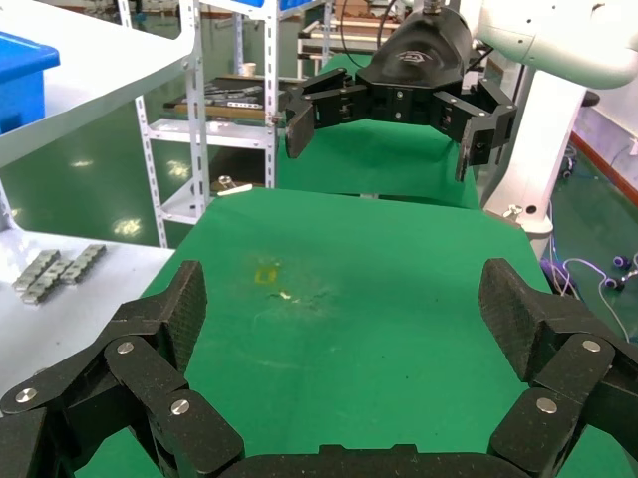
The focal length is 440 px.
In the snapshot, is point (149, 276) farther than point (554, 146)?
No

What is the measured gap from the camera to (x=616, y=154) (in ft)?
11.065

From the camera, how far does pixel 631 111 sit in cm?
327.7

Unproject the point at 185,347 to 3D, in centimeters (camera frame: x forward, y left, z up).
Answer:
(13.2, 4.1, -3.3)

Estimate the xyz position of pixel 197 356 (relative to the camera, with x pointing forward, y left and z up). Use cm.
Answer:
(50.7, 14.3, -13.9)

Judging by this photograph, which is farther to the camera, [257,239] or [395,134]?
[395,134]

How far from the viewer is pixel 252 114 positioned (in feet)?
4.864

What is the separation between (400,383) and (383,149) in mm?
951

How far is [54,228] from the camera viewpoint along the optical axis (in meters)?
2.261

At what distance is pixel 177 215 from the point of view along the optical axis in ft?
5.265

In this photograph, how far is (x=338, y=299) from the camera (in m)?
0.607

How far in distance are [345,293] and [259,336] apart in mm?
144

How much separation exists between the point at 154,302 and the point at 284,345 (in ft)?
1.372

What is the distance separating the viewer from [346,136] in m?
1.351

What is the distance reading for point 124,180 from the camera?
2721 millimetres

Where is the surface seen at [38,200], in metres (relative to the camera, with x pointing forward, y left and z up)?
(2.468, 1.627, 0.222)

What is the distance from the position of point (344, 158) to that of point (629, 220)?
2.464 m

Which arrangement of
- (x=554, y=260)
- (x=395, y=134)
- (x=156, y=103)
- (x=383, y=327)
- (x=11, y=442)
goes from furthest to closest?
(x=156, y=103), (x=554, y=260), (x=395, y=134), (x=383, y=327), (x=11, y=442)

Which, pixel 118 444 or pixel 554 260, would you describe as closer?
pixel 118 444

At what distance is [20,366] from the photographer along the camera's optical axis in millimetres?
579

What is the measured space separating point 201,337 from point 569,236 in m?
2.719

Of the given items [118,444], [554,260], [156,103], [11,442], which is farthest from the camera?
[156,103]

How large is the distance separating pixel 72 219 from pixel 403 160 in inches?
74.89
